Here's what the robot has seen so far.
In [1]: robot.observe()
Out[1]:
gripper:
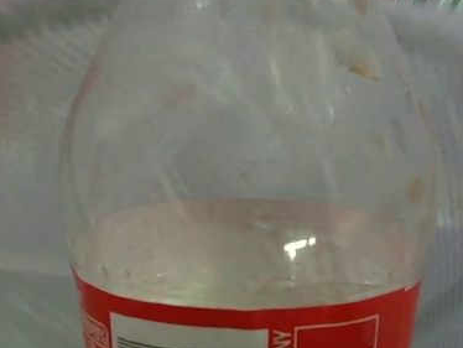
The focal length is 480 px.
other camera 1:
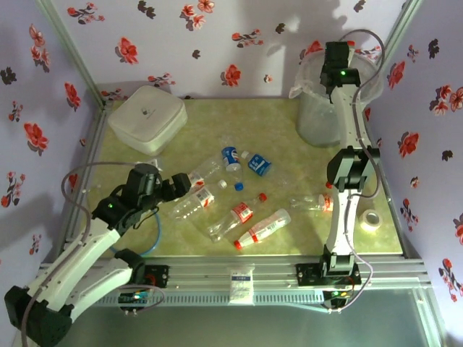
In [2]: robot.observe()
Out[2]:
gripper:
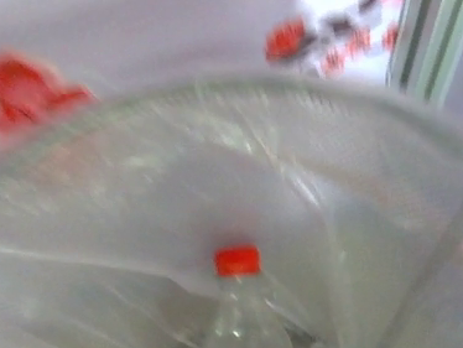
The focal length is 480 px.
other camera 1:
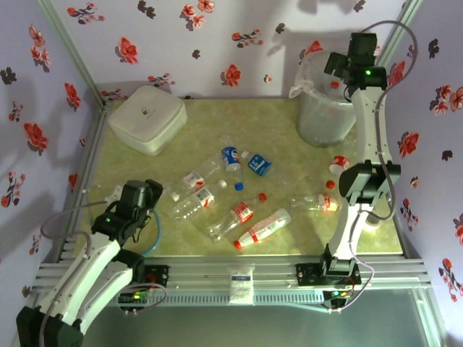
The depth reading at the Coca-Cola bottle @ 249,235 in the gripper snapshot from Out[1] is 6 centimeters.
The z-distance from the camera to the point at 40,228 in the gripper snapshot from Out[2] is 23 centimeters.
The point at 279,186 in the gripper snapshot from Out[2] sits 27 centimeters from the camera.
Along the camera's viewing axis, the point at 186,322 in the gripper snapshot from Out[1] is 5 centimeters out.
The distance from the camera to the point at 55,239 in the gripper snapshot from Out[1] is 18 centimeters.
